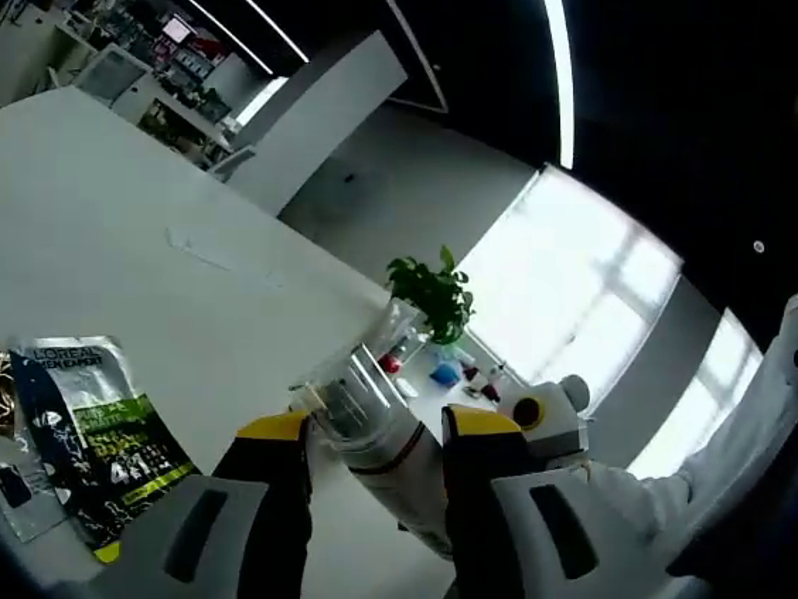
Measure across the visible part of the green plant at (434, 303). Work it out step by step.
True span ≈ 32.8 cm
Opposite edges: (424, 262), (445, 345)
Span in the image = √((445 - 424)² + (345 - 262)²) = 86 px
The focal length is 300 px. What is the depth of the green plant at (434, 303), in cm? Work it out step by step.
Distance from the camera = focal length × true span / span in the image = 300 × 32.8 / 86 = 114.4 cm
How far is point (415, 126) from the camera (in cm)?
350.2
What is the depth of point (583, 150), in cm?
217.4
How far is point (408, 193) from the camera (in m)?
3.17
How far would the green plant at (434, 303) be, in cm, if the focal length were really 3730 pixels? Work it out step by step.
Distance from the camera = focal length × true span / span in the image = 3730 × 32.8 / 86 = 1422.6 cm
